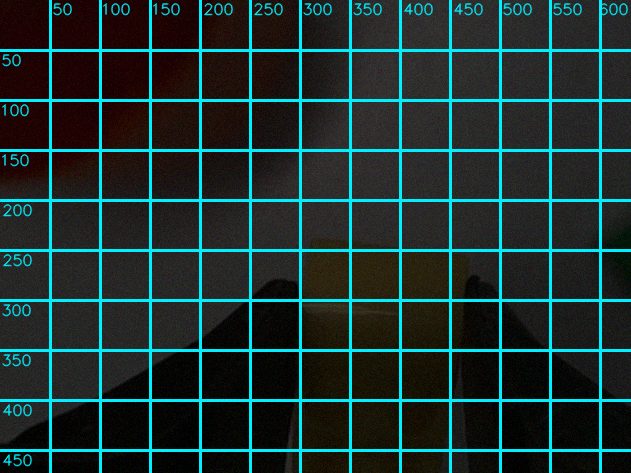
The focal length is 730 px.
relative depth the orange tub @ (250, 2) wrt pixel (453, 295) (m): 0.09
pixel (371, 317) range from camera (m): 0.14
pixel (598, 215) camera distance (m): 0.28
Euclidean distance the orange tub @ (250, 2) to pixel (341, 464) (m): 0.14
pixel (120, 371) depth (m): 0.33
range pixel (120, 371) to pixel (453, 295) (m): 0.22
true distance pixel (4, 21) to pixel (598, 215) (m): 0.22
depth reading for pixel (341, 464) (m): 0.15
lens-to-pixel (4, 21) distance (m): 0.20
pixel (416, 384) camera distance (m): 0.14
